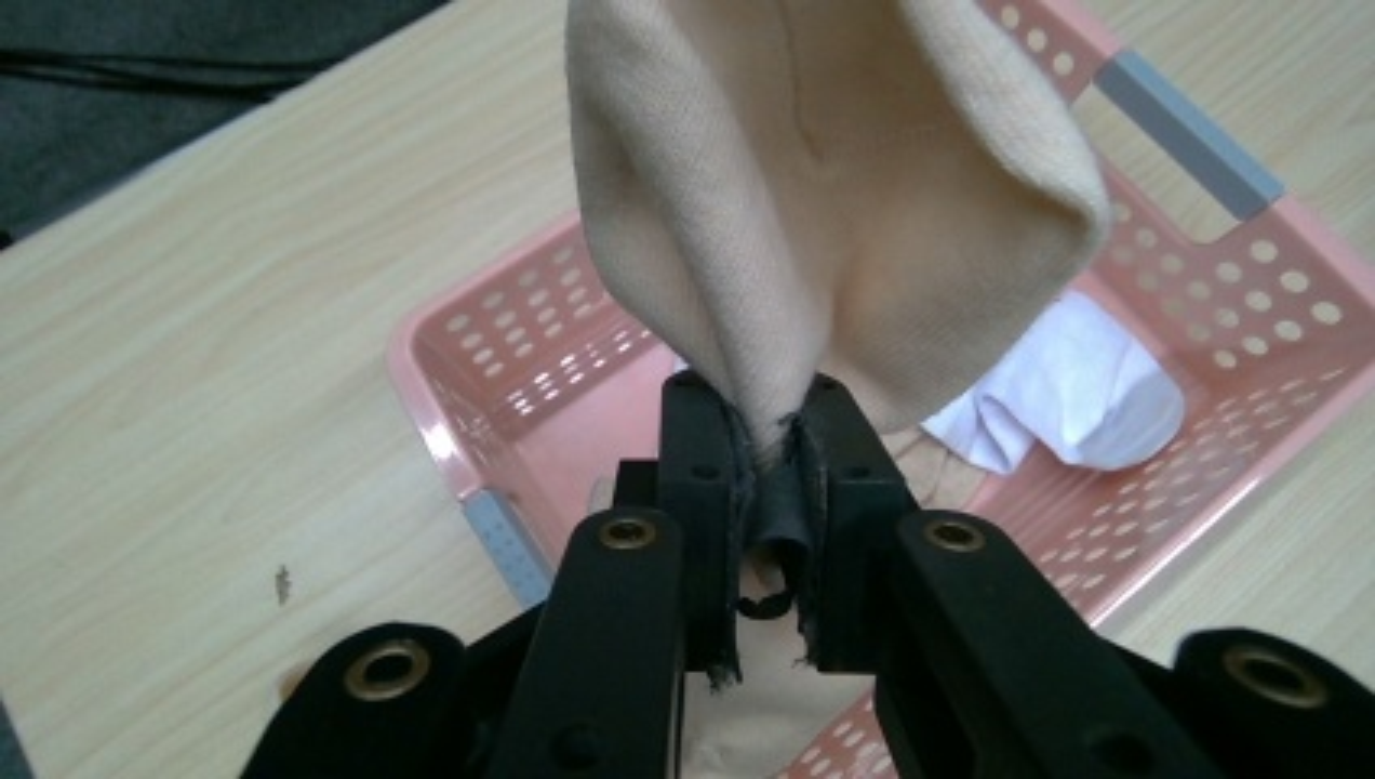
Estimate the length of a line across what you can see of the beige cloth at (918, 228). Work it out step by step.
Actual span ≈ 6.6 cm
Edge pixels: (585, 228), (1107, 228)
Apparent span = 1107 - 585 = 522 px
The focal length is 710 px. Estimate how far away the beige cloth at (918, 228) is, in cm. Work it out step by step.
Distance = focal length · actual span / apparent span = 710 · 6.6 / 522 = 9.0 cm
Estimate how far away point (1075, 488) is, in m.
0.303
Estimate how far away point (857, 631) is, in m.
0.082
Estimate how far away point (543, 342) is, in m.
0.303
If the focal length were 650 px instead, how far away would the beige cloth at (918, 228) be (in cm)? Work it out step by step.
Distance = focal length · actual span / apparent span = 650 · 6.6 / 522 = 8.2 cm
